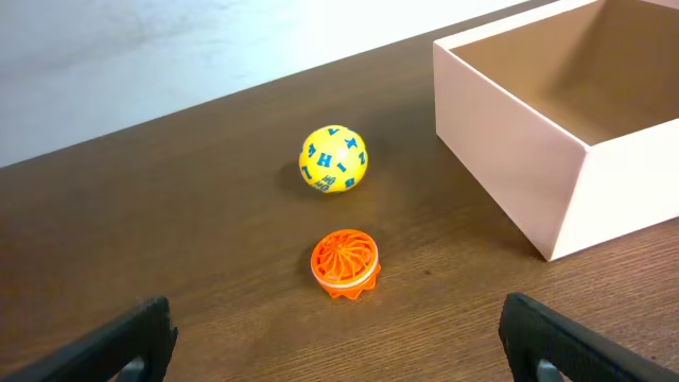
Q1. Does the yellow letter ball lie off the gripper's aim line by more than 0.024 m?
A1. Yes.

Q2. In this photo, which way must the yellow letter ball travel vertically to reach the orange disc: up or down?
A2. down

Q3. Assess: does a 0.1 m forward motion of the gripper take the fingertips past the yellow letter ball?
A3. No.

